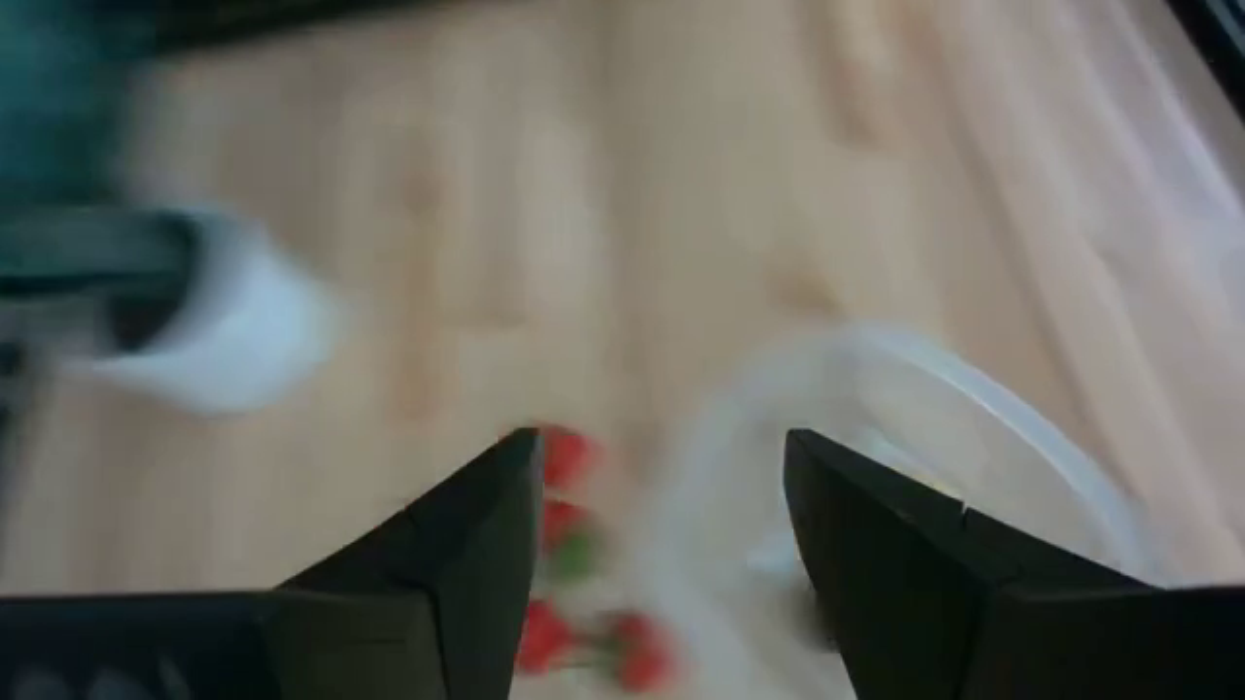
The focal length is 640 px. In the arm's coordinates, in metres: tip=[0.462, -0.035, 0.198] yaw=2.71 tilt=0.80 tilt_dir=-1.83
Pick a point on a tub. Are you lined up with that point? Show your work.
Tub: pixel (749, 555)
Where the gripper would land if it went straight down: (721, 569)
Error right in the picture ≈ 0.013 m
Error up in the picture ≈ 0.006 m
Picture right, in the arm's axes = (cos(yaw), sin(yaw)) = (cos(2.71), sin(2.71)) = (-0.908, 0.418)
Picture up, in the arm's axes = (-sin(yaw), cos(yaw)) = (-0.418, -0.908)
Move = error right × picture right + error up × picture up = 0.013 × (-0.908, 0.418) + 0.006 × (-0.418, -0.908) = (-0.014, 0.000) m
Goal = tip + move = (0.462, -0.035) + (-0.014, 0.000) = (0.448, -0.035) m
Length of the move = √((-0.014)² + 0.000²) = 0.014 m
Lined up (within 0.02 m)? 0.014 < 0.02, so yes
